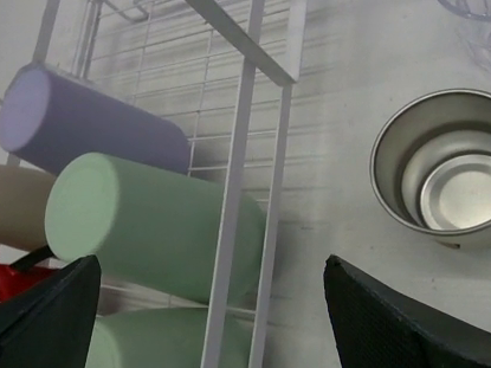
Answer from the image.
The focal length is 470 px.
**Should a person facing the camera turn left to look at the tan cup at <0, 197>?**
no

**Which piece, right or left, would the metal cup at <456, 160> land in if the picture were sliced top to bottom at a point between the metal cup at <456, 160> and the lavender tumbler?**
right

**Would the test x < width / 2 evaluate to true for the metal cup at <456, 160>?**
no

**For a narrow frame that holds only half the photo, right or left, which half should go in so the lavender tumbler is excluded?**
right

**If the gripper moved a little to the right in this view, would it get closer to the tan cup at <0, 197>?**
no

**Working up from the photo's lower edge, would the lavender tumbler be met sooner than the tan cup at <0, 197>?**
no

